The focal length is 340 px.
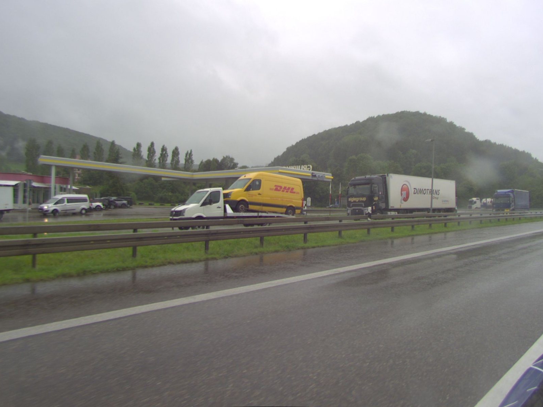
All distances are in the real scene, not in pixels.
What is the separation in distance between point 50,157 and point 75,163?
123 inches

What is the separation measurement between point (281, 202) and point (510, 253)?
12.5m

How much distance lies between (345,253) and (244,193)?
33.3 feet

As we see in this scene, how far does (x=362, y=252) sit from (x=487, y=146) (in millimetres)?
8236

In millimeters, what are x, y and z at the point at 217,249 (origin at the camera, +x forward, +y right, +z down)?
(10467, -1684, 1374)

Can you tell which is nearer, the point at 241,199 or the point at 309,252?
the point at 309,252

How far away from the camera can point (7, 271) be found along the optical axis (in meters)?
6.45

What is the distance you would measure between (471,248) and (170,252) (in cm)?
970

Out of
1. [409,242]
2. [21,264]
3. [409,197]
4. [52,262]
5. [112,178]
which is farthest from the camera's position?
[112,178]

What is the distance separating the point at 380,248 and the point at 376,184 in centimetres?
1723

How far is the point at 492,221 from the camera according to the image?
950 inches

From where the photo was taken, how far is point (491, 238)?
14383 mm

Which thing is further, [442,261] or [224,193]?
[224,193]

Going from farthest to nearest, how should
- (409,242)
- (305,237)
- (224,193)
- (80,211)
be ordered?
(80,211)
(224,193)
(305,237)
(409,242)

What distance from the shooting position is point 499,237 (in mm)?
14655

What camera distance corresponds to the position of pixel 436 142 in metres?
29.2

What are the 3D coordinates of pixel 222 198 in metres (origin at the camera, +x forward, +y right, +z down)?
(18.11, -2.62, -0.24)

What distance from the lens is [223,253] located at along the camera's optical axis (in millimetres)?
9130

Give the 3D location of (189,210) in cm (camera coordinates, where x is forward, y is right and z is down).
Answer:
(1691, -414, 31)

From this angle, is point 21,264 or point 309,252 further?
point 309,252

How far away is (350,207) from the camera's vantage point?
1118 inches

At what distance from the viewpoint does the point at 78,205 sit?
39.4 metres

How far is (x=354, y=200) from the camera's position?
28050 millimetres
